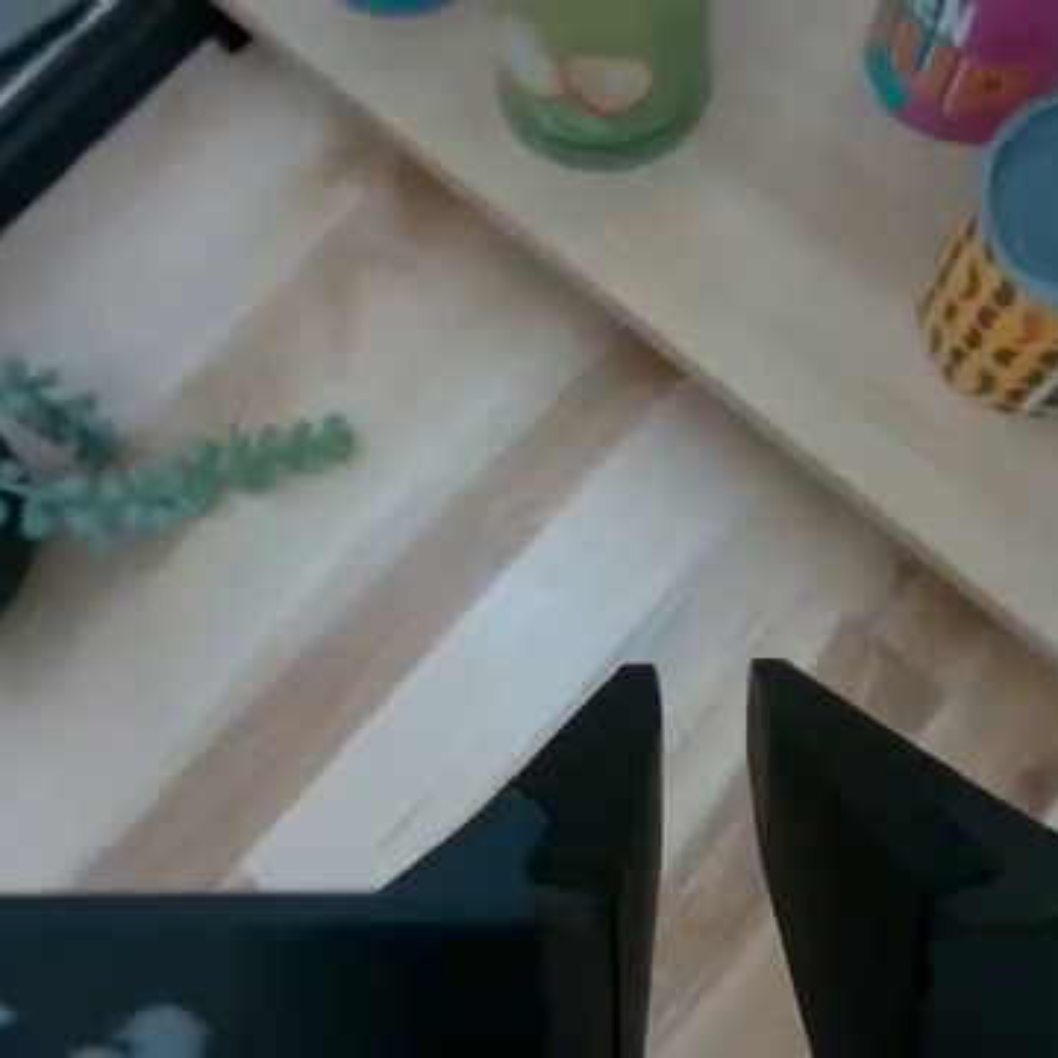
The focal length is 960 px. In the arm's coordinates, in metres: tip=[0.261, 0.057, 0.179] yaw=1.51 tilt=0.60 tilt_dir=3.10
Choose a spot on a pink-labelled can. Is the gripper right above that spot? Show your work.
Pink-labelled can: pixel (968, 57)
Going straight down, the gripper lands at: (660, 754)
Offset right in the picture ≈ 0.081 m
Offset up in the picture ≈ 0.174 m
Picture right, in the arm's axes = (cos(yaw), sin(yaw)) = (cos(1.51), sin(1.51)) = (0.061, 0.998)
Picture up, in the arm's axes = (-sin(yaw), cos(yaw)) = (-0.998, 0.061)
Move = offset right * picture right + offset up * picture up = 0.081 * (0.061, 0.998) + 0.174 * (-0.998, 0.061) = (-0.169, 0.091) m
Target = tip + move = (0.261, 0.057) + (-0.169, 0.091) = (0.092, 0.148) m
Distance to move = sqrt((-0.169)^2 + 0.091^2) = 0.192 m
Lined up (within 0.02 m)? 0.192 >= 0.02, so no
